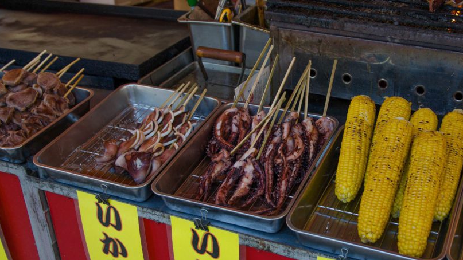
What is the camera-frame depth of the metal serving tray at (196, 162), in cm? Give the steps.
Edge pixels: (152, 190), (336, 122)
Physical span across the view ≈ 27.9 cm
Span in the image = sqrt((336 - 152)^2 + (190 - 122)^2) = 196 px
Focal length ≈ 750 px
Distance = focal length * physical span / span in the image = 750 * 27.9 / 196 = 106.8 cm
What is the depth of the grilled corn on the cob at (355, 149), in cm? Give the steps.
Edge pixels: (365, 95), (343, 203)
Physical span across the view ≈ 15.1 cm
Span in the image = sqrt((365 - 343)^2 + (203 - 95)^2) = 110 px
Distance = focal length * physical span / span in the image = 750 * 15.1 / 110 = 103.0 cm
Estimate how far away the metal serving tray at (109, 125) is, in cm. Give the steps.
Edge pixels: (33, 161), (220, 101)
Physical span across the view ≈ 31.2 cm
Span in the image = sqrt((220 - 33)^2 + (161 - 101)^2) = 196 px
Distance = focal length * physical span / span in the image = 750 * 31.2 / 196 = 119.4 cm
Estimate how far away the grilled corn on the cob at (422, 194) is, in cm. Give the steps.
Edge pixels: (432, 130), (410, 256)
Physical span across the view ≈ 16.1 cm
Span in the image = sqrt((432 - 410)^2 + (256 - 130)^2) = 128 px
Distance = focal length * physical span / span in the image = 750 * 16.1 / 128 = 94.3 cm
